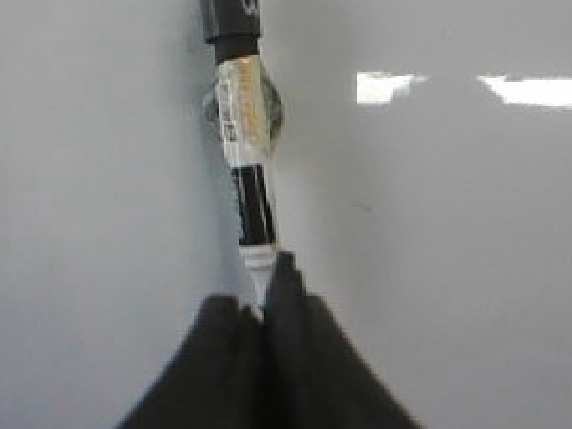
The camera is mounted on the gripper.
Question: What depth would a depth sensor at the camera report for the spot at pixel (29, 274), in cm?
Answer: 36.5 centimeters

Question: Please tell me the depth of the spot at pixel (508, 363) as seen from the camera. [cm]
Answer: 36.3 centimeters

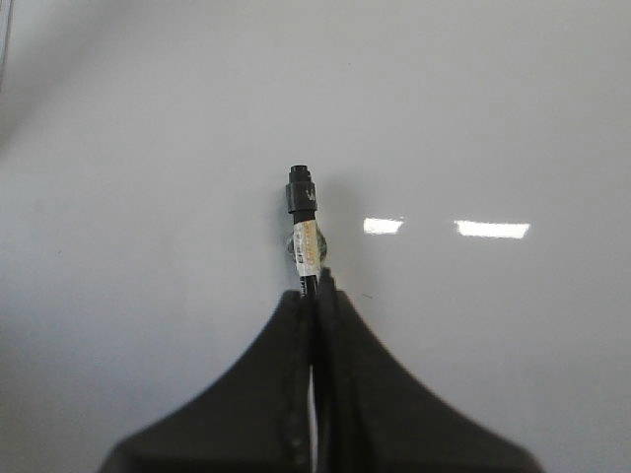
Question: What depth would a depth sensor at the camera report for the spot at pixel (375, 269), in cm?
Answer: 36.8 centimeters

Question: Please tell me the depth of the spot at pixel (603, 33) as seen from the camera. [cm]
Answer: 38.7 centimeters

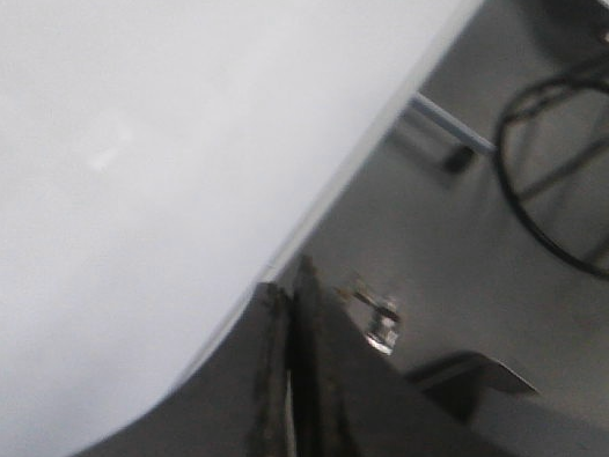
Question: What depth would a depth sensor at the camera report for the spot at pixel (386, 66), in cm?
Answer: 43.7 centimeters

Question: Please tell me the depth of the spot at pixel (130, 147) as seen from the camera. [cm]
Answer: 29.6 centimeters

